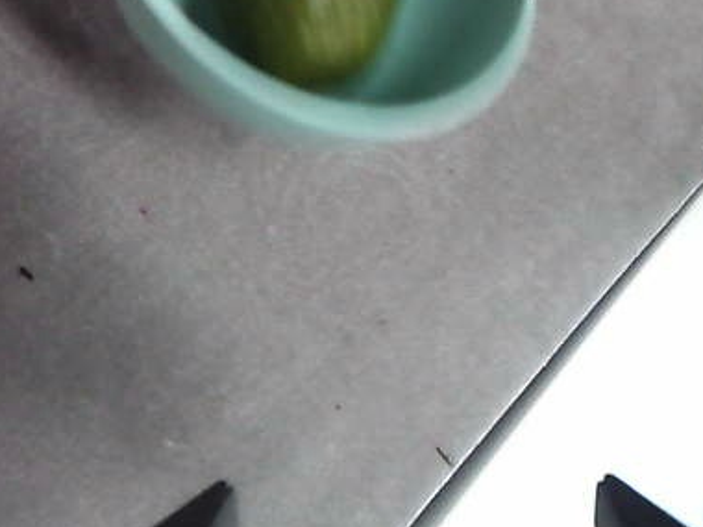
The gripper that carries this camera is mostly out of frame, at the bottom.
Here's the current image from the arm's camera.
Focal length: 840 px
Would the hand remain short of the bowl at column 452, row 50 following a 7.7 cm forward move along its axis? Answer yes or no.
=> Yes.
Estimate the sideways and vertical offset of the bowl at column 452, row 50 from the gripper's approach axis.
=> 1.0 cm right; 5.1 cm up.
